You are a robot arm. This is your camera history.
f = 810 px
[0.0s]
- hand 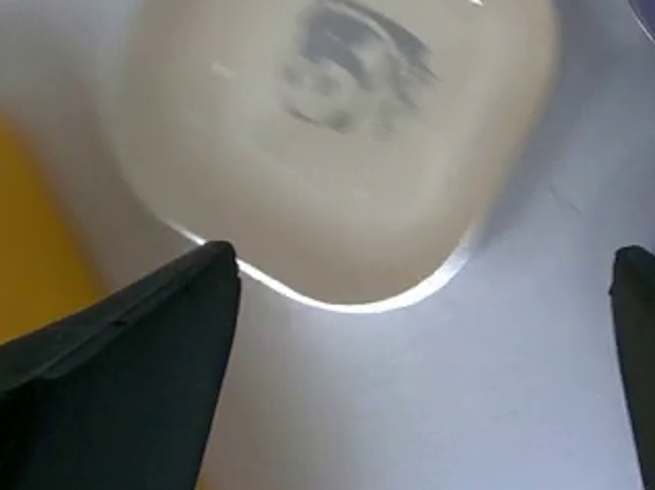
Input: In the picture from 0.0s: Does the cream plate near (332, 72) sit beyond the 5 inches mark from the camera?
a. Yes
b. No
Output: a. Yes
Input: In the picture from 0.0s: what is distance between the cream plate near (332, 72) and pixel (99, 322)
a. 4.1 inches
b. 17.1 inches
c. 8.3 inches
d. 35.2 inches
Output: c. 8.3 inches
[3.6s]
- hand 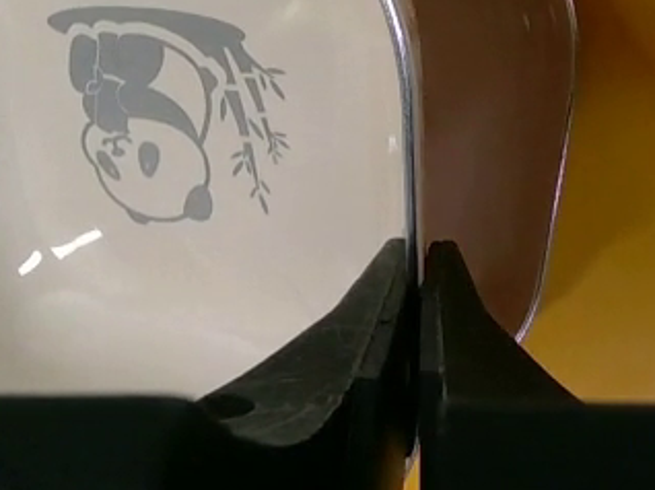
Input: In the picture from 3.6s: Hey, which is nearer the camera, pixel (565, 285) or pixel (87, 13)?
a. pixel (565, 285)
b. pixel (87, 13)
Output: b. pixel (87, 13)
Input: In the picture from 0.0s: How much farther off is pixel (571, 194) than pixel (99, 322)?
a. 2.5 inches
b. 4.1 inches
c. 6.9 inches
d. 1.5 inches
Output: c. 6.9 inches
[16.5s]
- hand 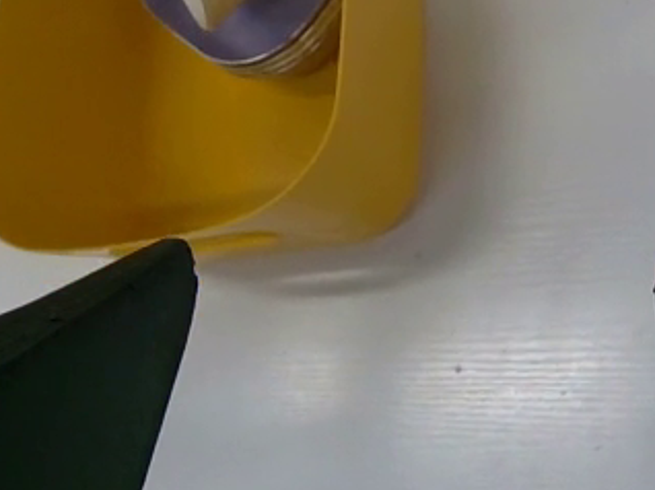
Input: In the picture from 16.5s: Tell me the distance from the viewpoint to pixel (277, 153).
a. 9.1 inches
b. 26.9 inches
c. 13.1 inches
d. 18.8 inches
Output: d. 18.8 inches
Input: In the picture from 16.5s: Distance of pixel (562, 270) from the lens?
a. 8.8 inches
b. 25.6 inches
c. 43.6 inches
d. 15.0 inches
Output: d. 15.0 inches
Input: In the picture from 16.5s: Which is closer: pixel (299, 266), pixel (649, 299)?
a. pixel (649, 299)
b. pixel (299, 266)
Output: a. pixel (649, 299)
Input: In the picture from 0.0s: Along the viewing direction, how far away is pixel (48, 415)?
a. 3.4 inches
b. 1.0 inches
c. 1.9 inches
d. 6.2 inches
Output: a. 3.4 inches
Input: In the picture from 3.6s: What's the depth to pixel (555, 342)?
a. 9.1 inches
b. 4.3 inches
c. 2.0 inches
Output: a. 9.1 inches
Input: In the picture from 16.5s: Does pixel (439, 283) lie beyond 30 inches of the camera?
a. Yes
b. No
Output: b. No
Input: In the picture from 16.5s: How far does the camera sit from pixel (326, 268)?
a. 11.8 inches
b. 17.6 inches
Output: b. 17.6 inches
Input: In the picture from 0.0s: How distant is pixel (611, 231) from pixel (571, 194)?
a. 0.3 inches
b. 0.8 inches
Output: b. 0.8 inches
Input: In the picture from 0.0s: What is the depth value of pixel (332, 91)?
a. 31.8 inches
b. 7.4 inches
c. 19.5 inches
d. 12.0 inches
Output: d. 12.0 inches
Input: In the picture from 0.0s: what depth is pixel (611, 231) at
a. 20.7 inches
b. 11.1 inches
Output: b. 11.1 inches
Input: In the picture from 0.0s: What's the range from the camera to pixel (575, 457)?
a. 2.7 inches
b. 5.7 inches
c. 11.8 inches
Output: c. 11.8 inches
